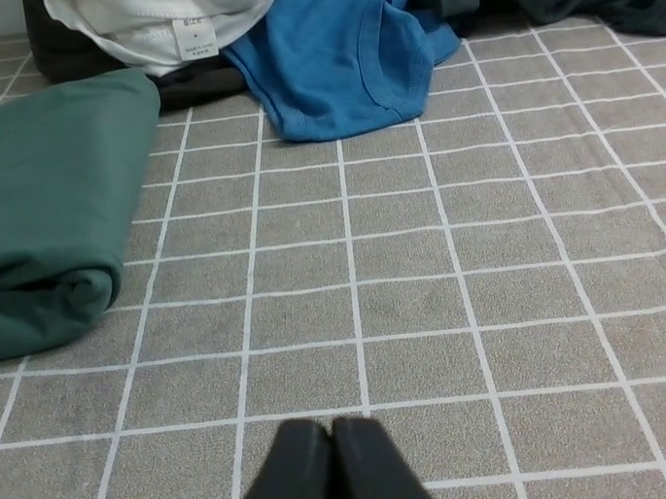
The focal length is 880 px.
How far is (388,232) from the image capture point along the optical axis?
441 mm

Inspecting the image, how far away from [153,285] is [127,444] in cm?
10.5

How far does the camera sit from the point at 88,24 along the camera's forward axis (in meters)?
0.600

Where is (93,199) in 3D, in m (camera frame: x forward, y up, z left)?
(0.419, 0.024, 0.115)

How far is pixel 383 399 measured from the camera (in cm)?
34.3

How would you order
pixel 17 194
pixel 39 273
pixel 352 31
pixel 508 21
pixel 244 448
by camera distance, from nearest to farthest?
pixel 244 448 → pixel 39 273 → pixel 17 194 → pixel 352 31 → pixel 508 21

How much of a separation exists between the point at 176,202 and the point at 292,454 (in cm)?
40.1

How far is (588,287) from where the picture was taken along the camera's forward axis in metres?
0.390

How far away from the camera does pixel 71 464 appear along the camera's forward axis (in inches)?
13.03

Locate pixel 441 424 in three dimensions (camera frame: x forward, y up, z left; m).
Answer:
(0.329, -0.065, -0.040)

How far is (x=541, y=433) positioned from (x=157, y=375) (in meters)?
0.157

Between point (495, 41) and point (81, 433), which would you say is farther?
point (495, 41)

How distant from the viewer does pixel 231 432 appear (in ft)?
1.101

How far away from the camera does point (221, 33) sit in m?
0.588

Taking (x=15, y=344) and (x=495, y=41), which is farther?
(x=495, y=41)

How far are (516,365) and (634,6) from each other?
386mm

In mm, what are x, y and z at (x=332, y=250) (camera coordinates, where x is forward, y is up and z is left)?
(433, -1, 1)

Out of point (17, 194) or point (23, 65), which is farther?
point (23, 65)

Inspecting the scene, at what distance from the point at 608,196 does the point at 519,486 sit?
19.7cm

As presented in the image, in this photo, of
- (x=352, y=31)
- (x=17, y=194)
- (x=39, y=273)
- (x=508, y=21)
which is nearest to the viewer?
(x=39, y=273)

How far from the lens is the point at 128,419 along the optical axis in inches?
13.70

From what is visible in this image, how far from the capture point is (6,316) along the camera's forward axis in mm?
378

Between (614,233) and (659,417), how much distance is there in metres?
0.122
